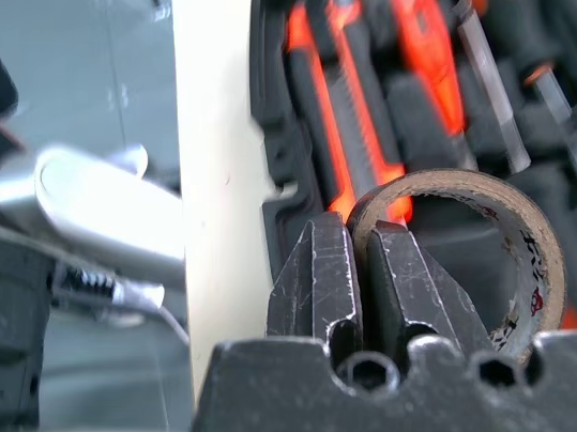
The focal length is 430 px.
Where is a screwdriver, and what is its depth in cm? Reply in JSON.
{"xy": [424, 32], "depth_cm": 18.1}
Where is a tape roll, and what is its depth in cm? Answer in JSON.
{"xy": [535, 307], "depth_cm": 9.3}
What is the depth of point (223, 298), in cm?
16.5
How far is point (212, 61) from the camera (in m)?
0.216
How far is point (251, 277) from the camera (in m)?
0.167
